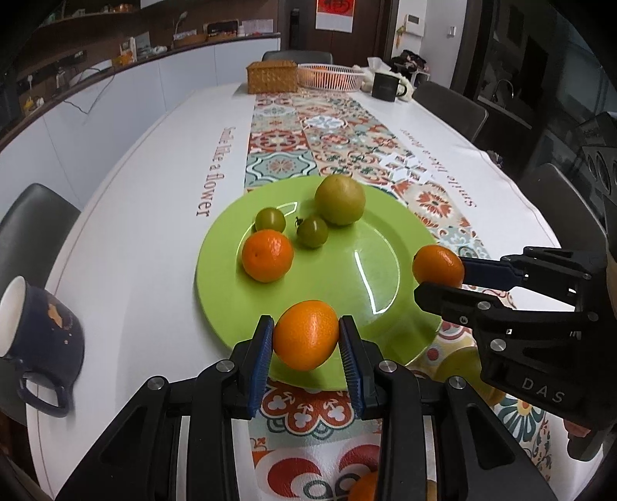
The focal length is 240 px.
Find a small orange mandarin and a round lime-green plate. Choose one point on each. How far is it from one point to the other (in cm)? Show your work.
Small orange mandarin: at (266, 251), depth ≈ 16.9 cm
Round lime-green plate: at (361, 272), depth ≈ 20.2 cm
Gap in the image plane ≈ 7.8 cm
Depth gap = 20.2 − 16.9 = 3.3 cm
Distance = √(gap in the image plane² + depth gap²) = √(7.8² + 3.3²) = 8.5 cm
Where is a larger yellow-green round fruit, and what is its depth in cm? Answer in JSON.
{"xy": [339, 195], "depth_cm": 20.3}
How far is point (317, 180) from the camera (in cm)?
25.5
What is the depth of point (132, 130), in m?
0.902
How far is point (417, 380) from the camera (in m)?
0.070
